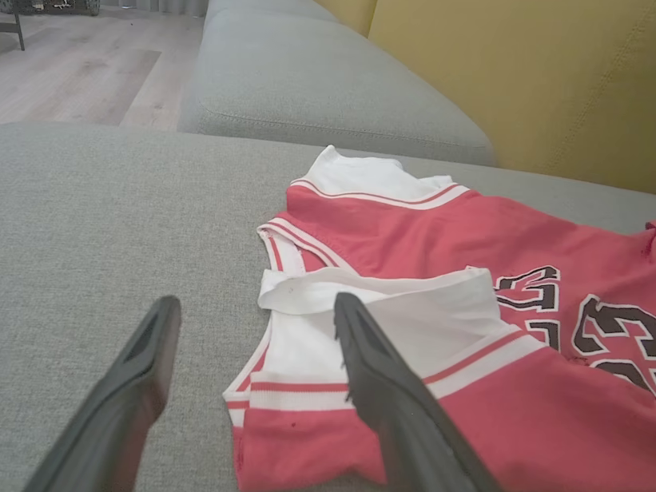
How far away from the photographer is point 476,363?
215 mm

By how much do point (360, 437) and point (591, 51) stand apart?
73.2cm

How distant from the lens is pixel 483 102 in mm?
882

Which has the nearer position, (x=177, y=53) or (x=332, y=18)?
(x=332, y=18)

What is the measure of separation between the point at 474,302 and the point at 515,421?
6.1 centimetres

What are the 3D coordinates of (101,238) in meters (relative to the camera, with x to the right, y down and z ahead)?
(-0.153, -0.006, 0.244)

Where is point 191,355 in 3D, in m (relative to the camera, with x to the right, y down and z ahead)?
(-0.071, 0.057, 0.194)

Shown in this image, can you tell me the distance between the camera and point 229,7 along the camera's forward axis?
4.947 ft

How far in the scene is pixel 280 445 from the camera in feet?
0.523

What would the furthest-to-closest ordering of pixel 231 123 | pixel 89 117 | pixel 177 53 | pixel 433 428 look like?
1. pixel 177 53
2. pixel 89 117
3. pixel 231 123
4. pixel 433 428

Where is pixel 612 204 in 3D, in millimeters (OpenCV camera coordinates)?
(318, -46, 500)

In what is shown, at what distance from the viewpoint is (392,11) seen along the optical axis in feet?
4.508

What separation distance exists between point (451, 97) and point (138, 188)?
866 millimetres

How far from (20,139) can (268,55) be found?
59.6cm

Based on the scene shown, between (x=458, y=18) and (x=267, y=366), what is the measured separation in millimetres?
1067

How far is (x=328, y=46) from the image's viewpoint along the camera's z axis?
1.027 meters

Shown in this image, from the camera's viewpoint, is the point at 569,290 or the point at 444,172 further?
the point at 444,172

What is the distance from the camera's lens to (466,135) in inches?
29.62

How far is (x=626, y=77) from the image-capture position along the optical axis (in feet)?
2.145

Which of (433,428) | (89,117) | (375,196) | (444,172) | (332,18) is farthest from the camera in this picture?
(332,18)

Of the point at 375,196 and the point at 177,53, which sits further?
the point at 177,53

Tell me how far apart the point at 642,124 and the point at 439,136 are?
30.2cm

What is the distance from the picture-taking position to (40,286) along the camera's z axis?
20.1 cm
